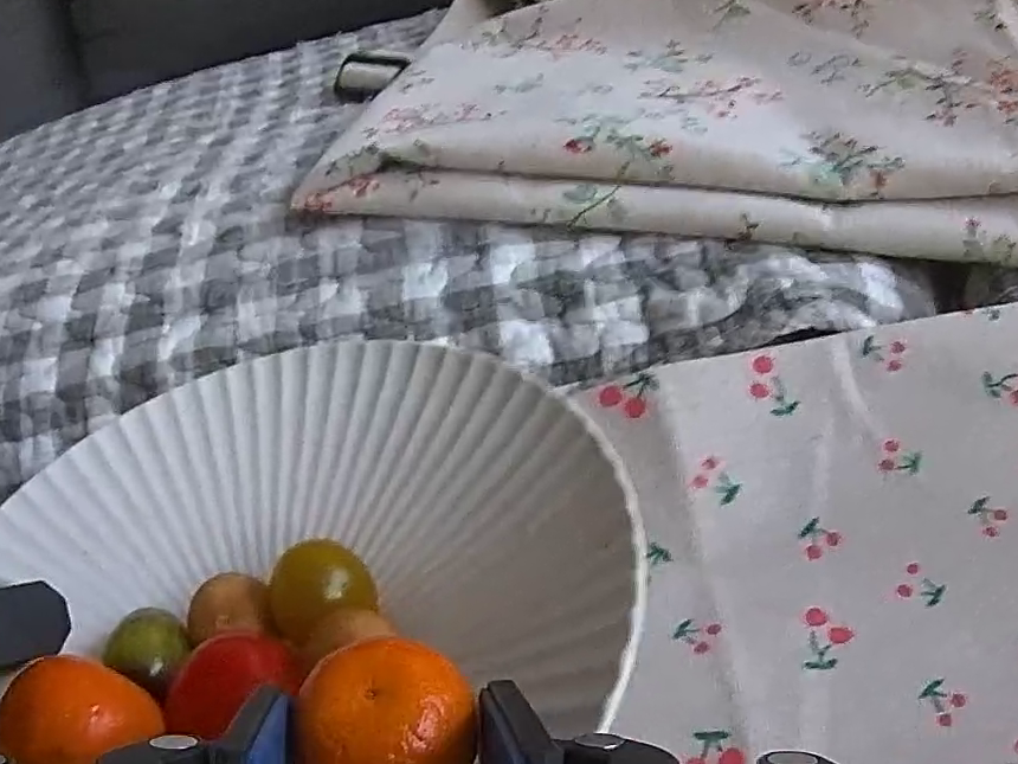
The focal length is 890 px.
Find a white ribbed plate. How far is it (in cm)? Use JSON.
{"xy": [493, 513], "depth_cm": 23.1}
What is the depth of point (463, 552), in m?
0.232
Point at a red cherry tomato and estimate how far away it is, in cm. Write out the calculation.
Position in the image: (217, 679)
Edges: (165, 715), (287, 646)
Apparent span = √((287 - 165)² + (715 - 646)²) = 140 px
True span ≈ 3.5 cm
Depth = focal length × true span / apparent span = 890 × 3.5 / 140 = 22.2 cm
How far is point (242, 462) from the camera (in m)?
0.283
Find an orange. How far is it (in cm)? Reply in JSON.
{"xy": [381, 717], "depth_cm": 12.5}
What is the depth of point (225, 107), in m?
0.576
